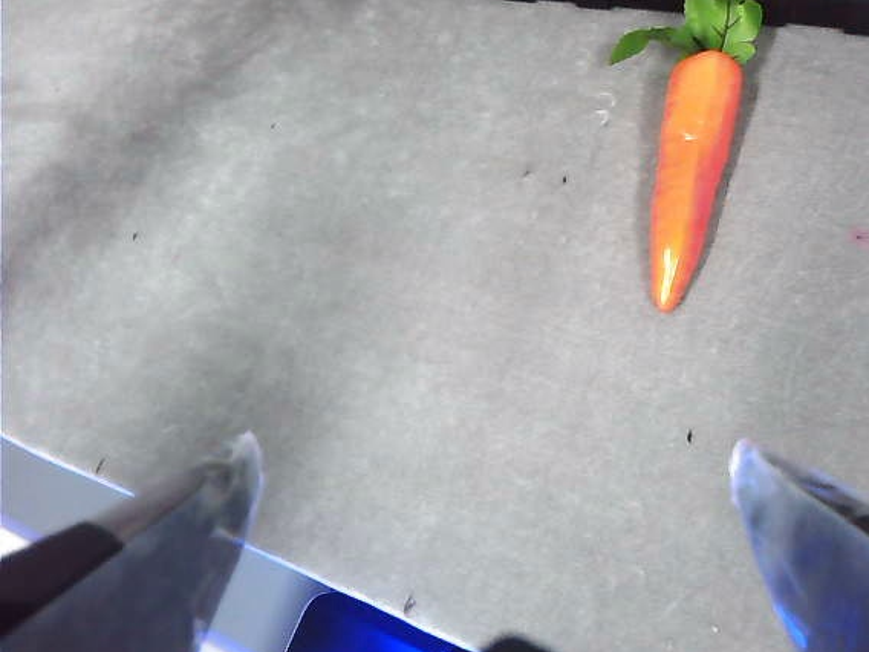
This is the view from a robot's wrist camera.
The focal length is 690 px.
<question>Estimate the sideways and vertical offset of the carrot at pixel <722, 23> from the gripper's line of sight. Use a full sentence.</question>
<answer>Getting the TCP in line with the carrot at pixel <722, 23> takes 12.1 centimetres right and 9.0 centimetres up.</answer>
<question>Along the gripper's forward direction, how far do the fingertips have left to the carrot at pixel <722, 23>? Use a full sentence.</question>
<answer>The approach-axis offset between the TCP and the carrot at pixel <722, 23> is 29.6 centimetres.</answer>
